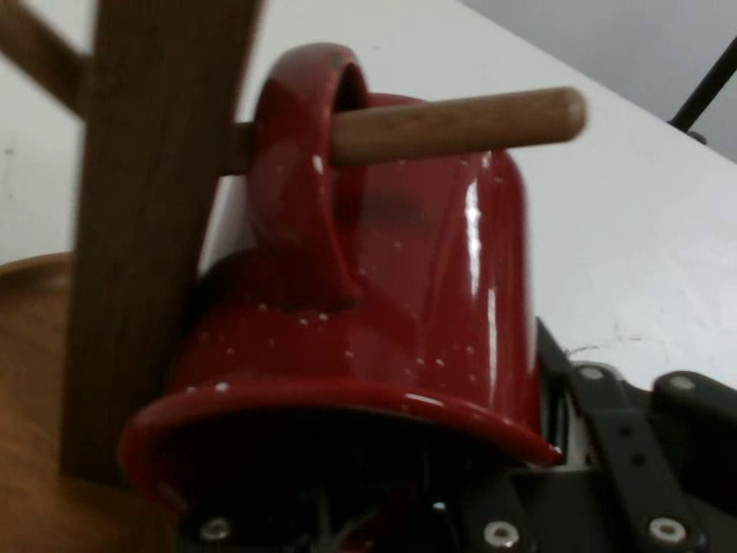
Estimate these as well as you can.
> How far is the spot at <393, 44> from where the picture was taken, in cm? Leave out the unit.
44.5
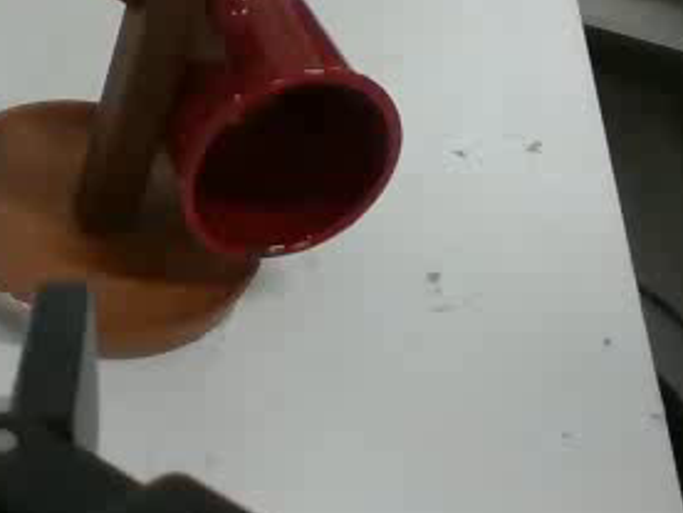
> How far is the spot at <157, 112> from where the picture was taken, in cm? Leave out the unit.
60.1
